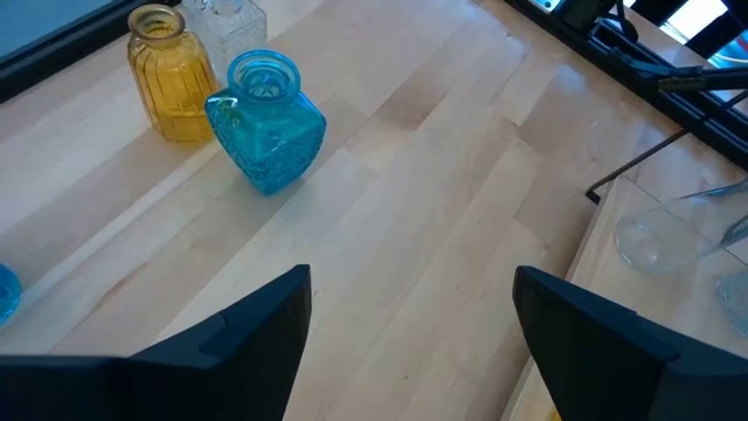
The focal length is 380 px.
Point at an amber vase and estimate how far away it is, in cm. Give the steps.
Location: (170, 64)
Opposite edges: (138, 85), (208, 61)
Apparent span = sqrt((208 - 138)^2 + (85 - 61)^2) = 74 px
True span: about 5.5 cm
Distance from the camera = focal length * true span / apparent span = 380 * 5.5 / 74 = 28.2 cm
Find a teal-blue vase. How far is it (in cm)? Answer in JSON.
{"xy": [269, 123], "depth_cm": 26.5}
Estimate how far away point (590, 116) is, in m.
0.498
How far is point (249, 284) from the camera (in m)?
0.317
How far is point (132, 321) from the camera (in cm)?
28.7
